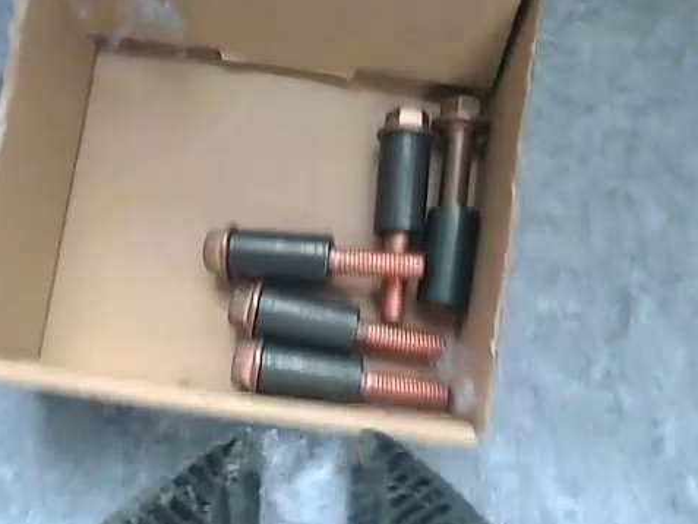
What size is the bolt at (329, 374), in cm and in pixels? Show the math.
Physical span ≈ 7.4 cm
Opposite edges: (233, 364), (448, 388)
Span in pixels = sqrt((448 - 233)^2 + (388 - 364)^2) = 216 px
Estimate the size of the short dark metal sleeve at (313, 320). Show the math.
Physical span ≈ 3.3 cm
Opposite edges: (258, 311), (356, 327)
Span in pixels = sqrt((356 - 258)^2 + (327 - 311)^2) = 99 px
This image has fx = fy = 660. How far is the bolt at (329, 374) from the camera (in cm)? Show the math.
Distance = focal length * physical span / span in pixels = 660 * 7.4 / 216 = 22.6 cm
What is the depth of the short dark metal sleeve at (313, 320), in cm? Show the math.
Distance = focal length * physical span / span in pixels = 660 * 3.3 / 99 = 22.0 cm
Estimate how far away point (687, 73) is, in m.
0.244
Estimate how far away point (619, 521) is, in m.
0.229
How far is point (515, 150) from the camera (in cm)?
19.5
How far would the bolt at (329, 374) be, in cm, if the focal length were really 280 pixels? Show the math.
Distance = focal length * physical span / span in pixels = 280 * 7.4 / 216 = 9.6 cm
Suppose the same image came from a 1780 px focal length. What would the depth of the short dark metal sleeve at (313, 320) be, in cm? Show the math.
Distance = focal length * physical span / span in pixels = 1780 * 3.3 / 99 = 59.3 cm
